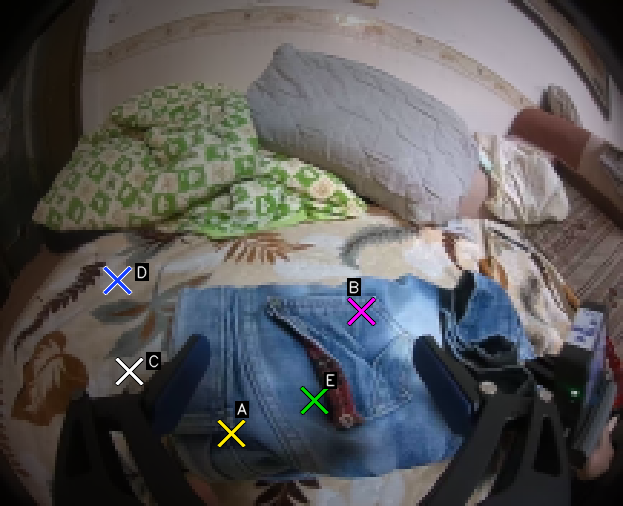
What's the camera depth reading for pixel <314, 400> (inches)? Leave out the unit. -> 5.5
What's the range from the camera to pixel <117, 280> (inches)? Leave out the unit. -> 9.9
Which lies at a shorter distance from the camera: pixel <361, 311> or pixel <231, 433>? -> pixel <231, 433>
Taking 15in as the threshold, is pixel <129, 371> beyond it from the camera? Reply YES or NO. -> NO
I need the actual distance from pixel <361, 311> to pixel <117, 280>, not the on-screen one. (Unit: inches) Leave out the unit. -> 12.5
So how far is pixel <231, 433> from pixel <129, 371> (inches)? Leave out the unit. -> 5.2
